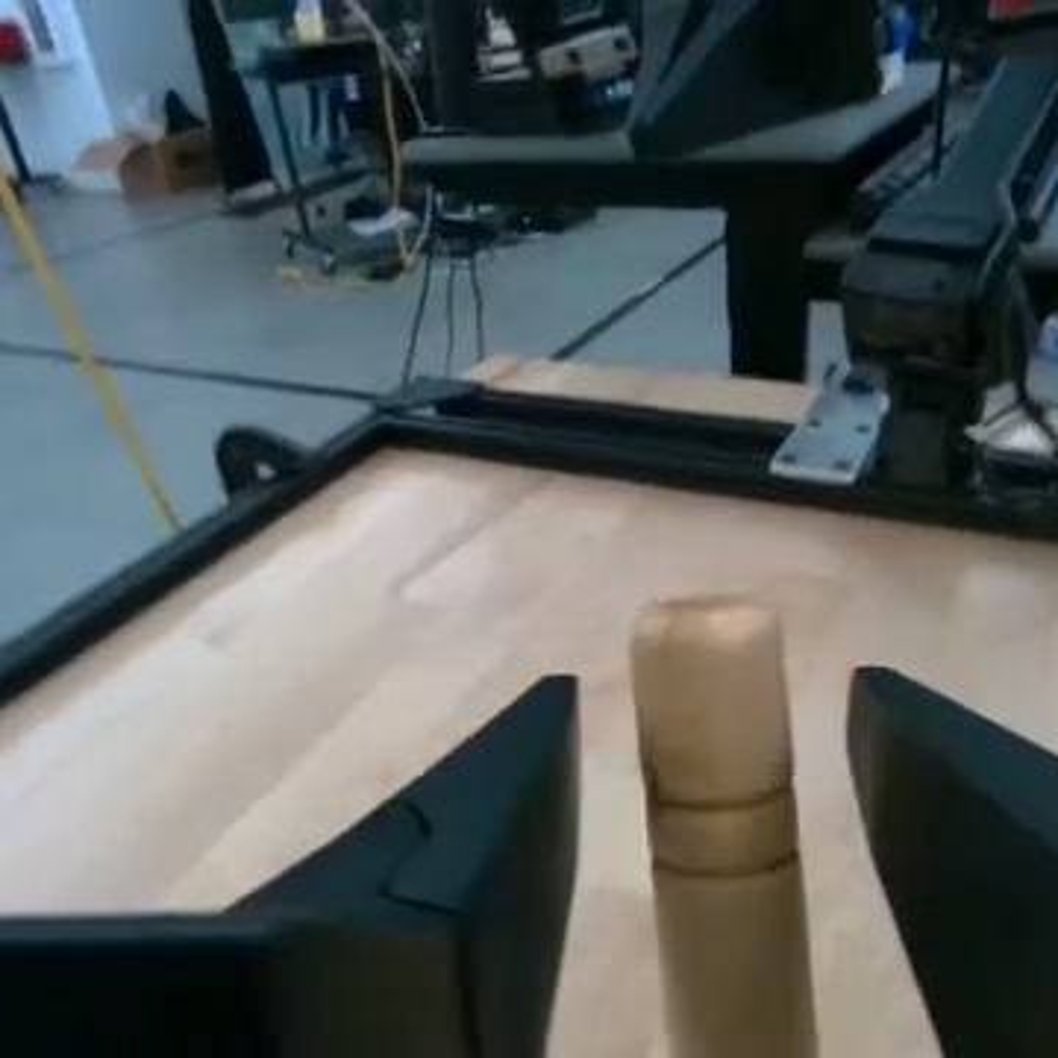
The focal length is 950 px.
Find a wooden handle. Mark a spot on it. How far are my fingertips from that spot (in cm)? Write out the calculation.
Where the fingertips would meet: at (707, 703), depth: about 11.0 cm
Wooden handle: at (706, 642), depth: about 10.1 cm
Ahead = object depth - fingertip depth = 10.1 - 11.0 = -0.9 cm
Right of the fingertips: about -0.1 cm
Down from the fingertips: about -0.8 cm
Distance = sqrt(ahead^2 + right^2 + down^2) = sqrt((-0.9)^2 + (-0.1)^2 + (-0.8)^2) = 1.2 cm
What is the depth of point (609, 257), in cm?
423.9
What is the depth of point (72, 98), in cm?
594.4
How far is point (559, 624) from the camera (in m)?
0.475
